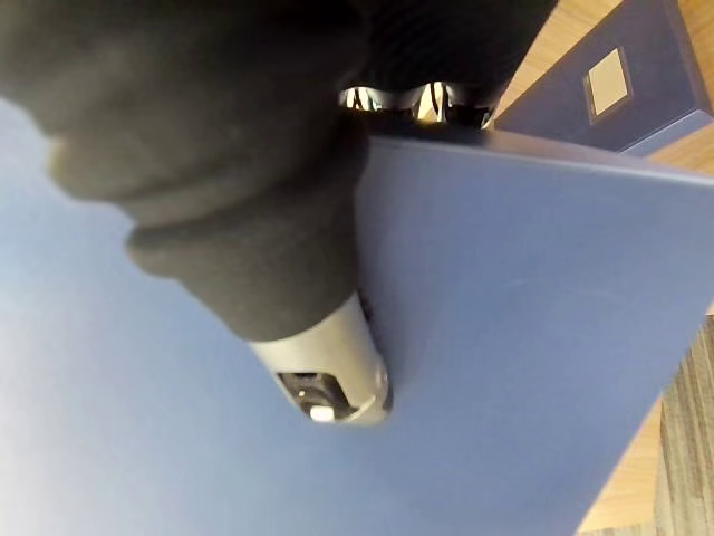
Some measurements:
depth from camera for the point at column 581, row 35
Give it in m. I'd estimate 0.489 m.
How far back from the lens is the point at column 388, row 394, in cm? The camera is 10.0 cm from the point at column 388, row 394.
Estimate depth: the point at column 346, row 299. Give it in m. Roughly 0.070 m.
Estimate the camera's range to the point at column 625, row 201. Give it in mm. Roughly 92 mm.
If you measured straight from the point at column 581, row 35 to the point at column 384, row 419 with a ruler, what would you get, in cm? Looks like 64.6 cm.
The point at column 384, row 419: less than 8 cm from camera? no
